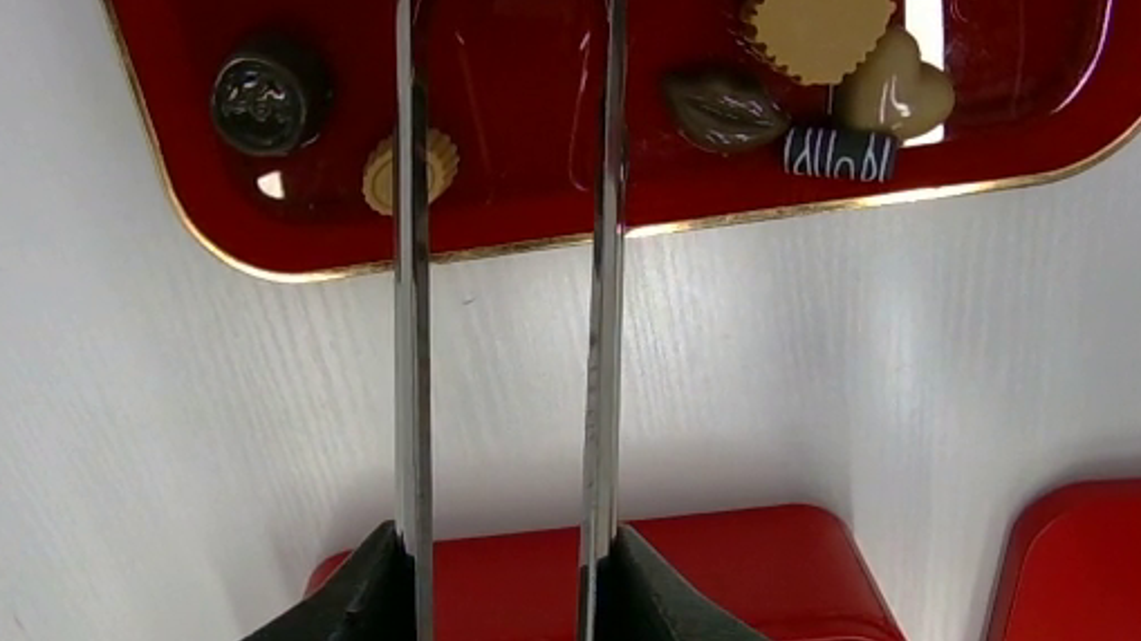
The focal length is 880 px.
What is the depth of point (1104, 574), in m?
0.284
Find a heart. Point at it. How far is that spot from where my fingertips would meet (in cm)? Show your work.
Where the fingertips would meet: at (504, 543), depth ≈ 14.9 cm
Heart: at (897, 90), depth ≈ 20.5 cm
Forward = object depth − fingertip depth = 20.5 − 14.9 = 5.6 cm
Right of the fingertips ≈ 9.1 cm
Down from the fingertips ≈ -9.9 cm
Distance = √(forward² + right² + down²) = √(5.6² + 9.1² + (-9.9)²) = 14.6 cm
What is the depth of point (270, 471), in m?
0.278
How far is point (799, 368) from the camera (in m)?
0.256
